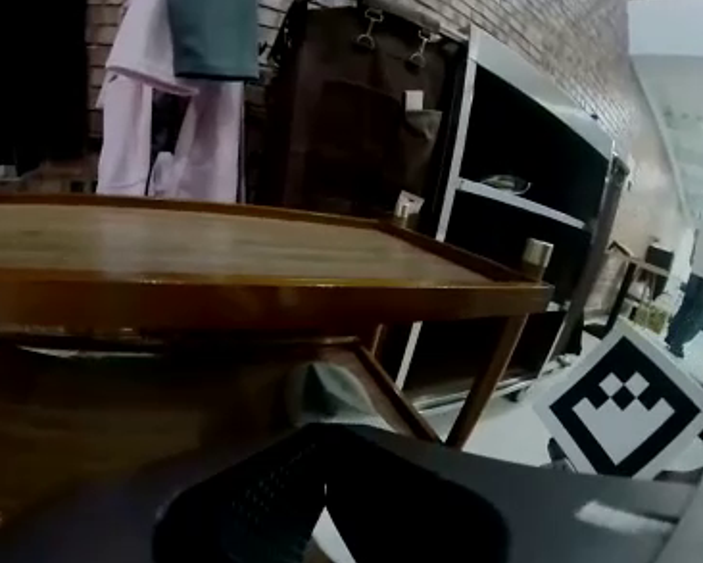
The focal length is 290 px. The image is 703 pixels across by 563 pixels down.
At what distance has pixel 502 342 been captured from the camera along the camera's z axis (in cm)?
26.5

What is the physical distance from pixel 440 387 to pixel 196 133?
940 mm

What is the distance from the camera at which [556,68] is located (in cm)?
122.5

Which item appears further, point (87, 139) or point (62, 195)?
point (87, 139)

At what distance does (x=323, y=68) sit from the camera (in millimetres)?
425

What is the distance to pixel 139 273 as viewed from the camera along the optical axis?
0.322ft

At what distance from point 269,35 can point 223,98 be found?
1.624ft

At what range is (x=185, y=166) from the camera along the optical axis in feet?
1.36

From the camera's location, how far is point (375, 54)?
43.0cm

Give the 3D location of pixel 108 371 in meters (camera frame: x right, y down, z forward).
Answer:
(-0.352, 0.133, 0.330)

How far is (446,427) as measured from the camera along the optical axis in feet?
3.24

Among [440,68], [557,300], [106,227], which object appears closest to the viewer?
[106,227]

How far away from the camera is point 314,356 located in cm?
48.4

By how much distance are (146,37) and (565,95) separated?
2.991ft

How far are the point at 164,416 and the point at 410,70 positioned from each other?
26.66 inches

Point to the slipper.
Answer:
(335,381)

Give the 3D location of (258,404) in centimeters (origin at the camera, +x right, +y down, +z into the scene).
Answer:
(-12.6, 16.9, 36.6)
